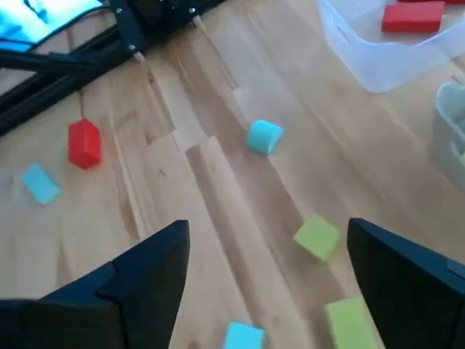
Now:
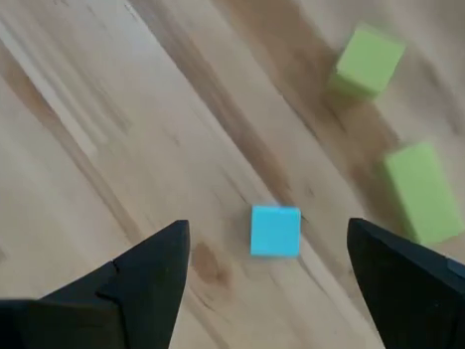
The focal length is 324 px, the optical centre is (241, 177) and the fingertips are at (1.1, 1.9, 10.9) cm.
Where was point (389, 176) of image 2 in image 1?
[329, 323]
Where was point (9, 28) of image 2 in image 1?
[133, 185]
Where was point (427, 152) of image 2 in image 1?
[356, 306]
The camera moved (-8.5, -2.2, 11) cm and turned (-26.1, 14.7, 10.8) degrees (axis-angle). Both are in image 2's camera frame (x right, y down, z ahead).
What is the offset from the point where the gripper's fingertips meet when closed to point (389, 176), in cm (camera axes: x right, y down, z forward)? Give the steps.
Match in image 1: (329, 323)
Lens distortion: small
Without the rotation = (329, 323) rotated by (26.1, -14.7, -10.8) degrees = (249, 155)
Disparity in x = 249 − 389 = -140 px
Pixels from centre = 249 − 241 = 8 px
Depth = (focal length × move right − pixels from centre × move ahead) ÷ disparity = (324 × (-8.5) − 8 × 11) ÷ (-140) = (-2754 − 88) ÷ (-140) = -2842 ÷ (-140) = 20.3 cm
Right of the camera = (x − centre x) × depth ÷ focal length = (389 − 241) × 20.3 ÷ 324 = 9.3 cm
Down from the camera = (y − centre y) × depth ÷ focal length = (176 − 177) × 20.3 ÷ 324 = -0.1 cm
From the fingertips = (right, down, depth) − fingertips = (9.3, -0.1, 20.3) − (1.1, 1.9, 10.9) = (8.2, -2.0, 9.4) cm
Between the fingers? no
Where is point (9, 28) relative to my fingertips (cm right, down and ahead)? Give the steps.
Match in image 1: (133, 185)
Lens distortion: small, but there's too little parallax to triangulate reliably
Depth by eye ≈ 22.6 cm
Right of the camera ≈ -16.4 cm
Down from the camera ≈ -10.5 cm
From the fingertips = (right, down, depth) − fingertips = (-16.4, -10.5, 22.6) − (1.1, 1.9, 10.9) = (-17.5, -12.4, 11.7) cm
Between the fingers? no
